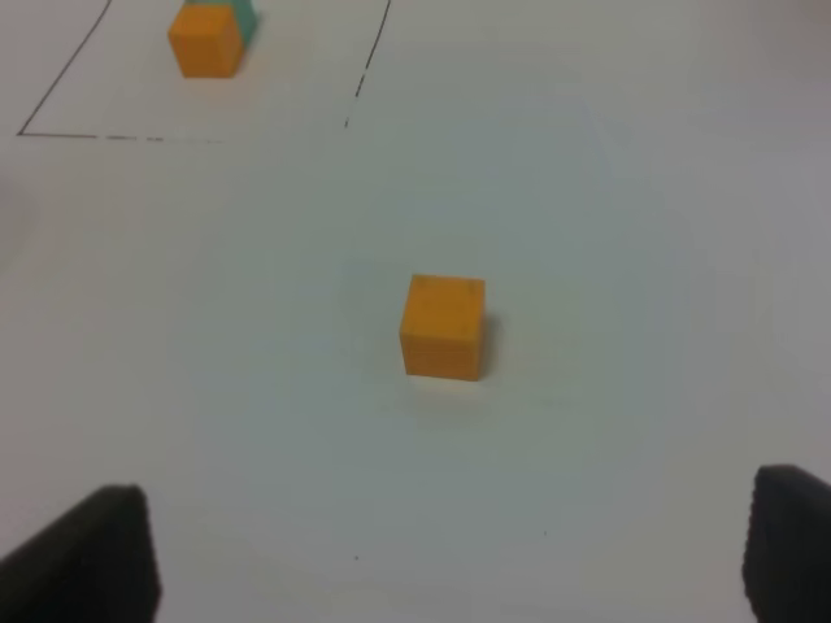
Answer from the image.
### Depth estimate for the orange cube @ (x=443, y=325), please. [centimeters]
39.0 centimeters.

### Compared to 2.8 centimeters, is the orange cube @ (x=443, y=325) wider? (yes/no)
Yes.

